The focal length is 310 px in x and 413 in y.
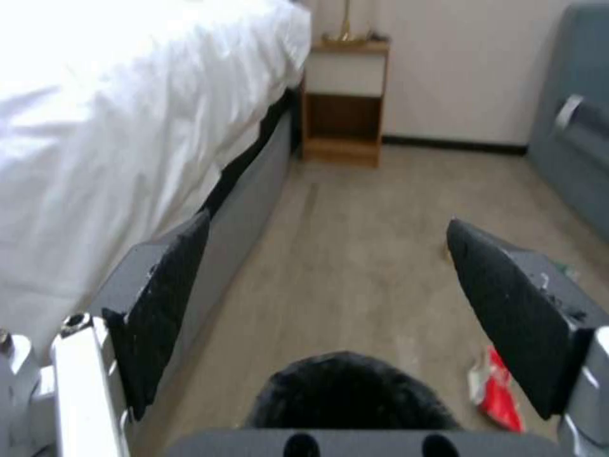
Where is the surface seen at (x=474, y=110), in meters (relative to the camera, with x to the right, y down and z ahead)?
(0.936, -0.485, 1.708)

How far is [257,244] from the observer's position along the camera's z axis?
43.16 inches

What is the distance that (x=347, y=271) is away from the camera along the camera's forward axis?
98.8cm

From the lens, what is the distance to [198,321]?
0.785 meters

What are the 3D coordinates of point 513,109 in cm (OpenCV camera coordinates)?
(113.0, -48.1, 167.0)

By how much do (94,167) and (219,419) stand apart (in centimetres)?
45.2

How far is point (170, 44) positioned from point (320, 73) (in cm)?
102.6

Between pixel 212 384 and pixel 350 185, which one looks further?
pixel 350 185

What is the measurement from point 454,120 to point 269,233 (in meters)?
1.238

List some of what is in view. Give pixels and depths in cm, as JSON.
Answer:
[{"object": "red wrapper", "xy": [497, 393], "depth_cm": 64.2}, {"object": "black bag", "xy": [346, 397], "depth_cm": 39.2}]

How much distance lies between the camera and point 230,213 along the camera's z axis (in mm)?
876

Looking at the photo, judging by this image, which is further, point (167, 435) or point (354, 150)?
point (354, 150)

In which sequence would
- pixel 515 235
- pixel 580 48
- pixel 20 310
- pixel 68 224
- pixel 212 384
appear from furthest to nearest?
pixel 580 48
pixel 515 235
pixel 212 384
pixel 68 224
pixel 20 310

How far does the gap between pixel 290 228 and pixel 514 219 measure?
2.933ft

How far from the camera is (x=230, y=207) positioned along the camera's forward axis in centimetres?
87.9

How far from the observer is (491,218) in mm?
1239

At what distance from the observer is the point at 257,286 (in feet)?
3.072

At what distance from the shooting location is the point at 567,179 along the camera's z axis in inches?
52.55
